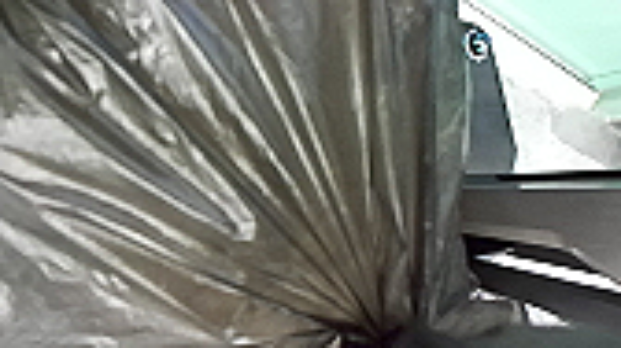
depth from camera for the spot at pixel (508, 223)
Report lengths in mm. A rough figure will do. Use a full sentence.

Looking through the camera, the spot at pixel (508, 223) is about 205 mm away.

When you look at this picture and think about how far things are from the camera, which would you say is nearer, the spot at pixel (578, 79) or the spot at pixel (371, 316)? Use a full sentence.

Looking at the spot at pixel (578, 79) and the spot at pixel (371, 316), the camera sits closer to the spot at pixel (371, 316).

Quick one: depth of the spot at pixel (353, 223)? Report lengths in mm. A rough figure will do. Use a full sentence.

In this image, the depth of the spot at pixel (353, 223) is roughly 133 mm.

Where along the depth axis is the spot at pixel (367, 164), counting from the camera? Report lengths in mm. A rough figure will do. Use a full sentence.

The depth at the spot at pixel (367, 164) is 137 mm.

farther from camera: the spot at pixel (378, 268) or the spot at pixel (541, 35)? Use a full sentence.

Between the spot at pixel (378, 268) and the spot at pixel (541, 35), the one lying at greater depth is the spot at pixel (541, 35).

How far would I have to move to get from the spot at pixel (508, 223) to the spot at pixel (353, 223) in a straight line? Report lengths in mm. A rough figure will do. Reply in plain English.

Straight-line distance, the spot at pixel (508, 223) to the spot at pixel (353, 223): 128 mm.

